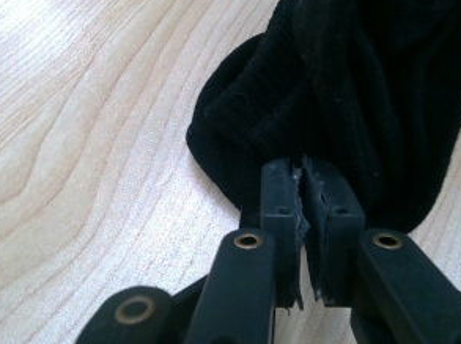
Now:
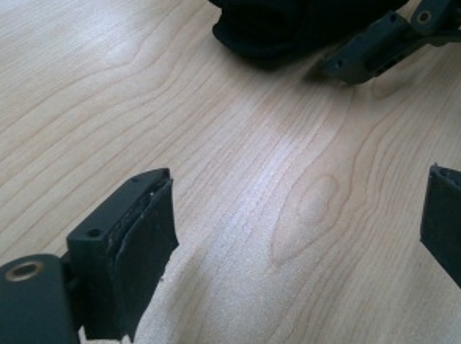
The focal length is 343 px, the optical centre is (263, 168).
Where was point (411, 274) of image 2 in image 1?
out of view
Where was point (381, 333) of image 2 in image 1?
out of view
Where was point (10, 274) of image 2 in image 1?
on the gripper
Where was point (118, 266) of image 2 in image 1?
on the gripper
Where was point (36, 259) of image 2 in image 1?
on the gripper
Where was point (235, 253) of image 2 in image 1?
out of view
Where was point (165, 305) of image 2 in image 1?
out of view
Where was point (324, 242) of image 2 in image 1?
out of view
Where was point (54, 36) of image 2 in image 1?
out of view
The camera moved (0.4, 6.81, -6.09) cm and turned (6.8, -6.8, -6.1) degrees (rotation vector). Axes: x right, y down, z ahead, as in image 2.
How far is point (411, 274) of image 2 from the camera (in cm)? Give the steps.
Same point in image 1: out of view, so can't triangulate
Estimated depth ~ 12.5 cm
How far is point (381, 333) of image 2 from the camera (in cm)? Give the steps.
Same point in image 1: out of view, so can't triangulate
Estimated depth ~ 11.3 cm
